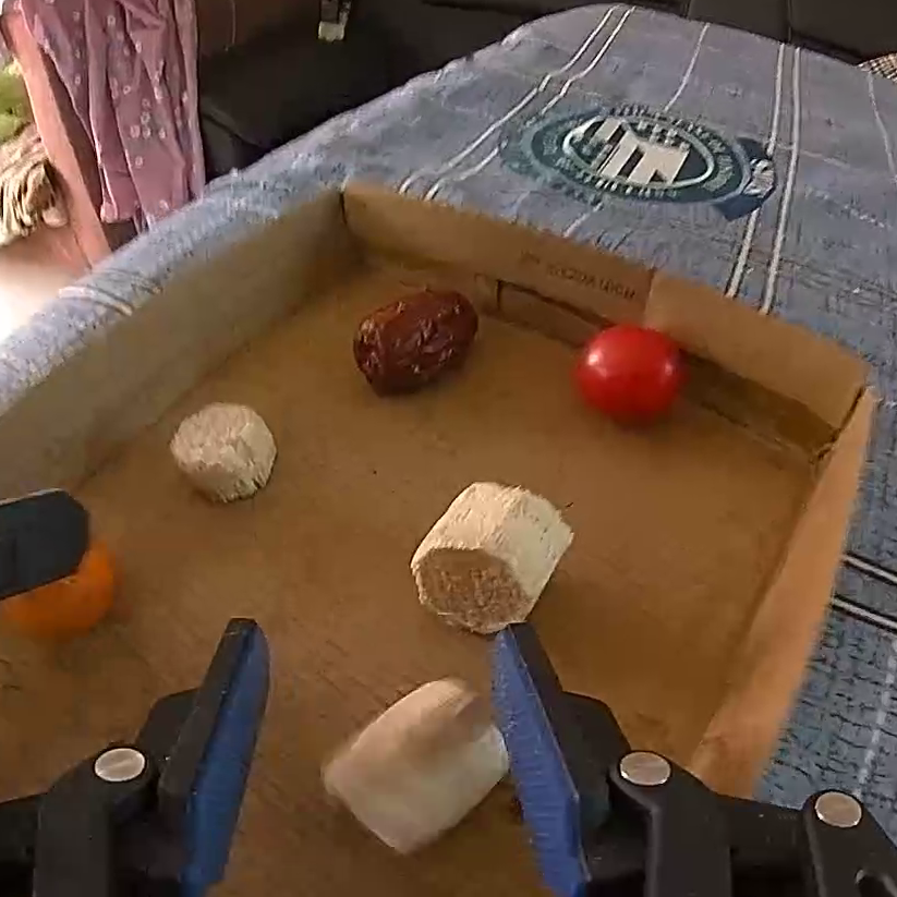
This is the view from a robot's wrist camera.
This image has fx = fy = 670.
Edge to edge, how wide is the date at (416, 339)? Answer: 0.029 metres
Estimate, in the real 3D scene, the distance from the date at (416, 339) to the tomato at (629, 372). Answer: 0.066 metres
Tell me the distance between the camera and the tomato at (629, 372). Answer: 0.182 metres
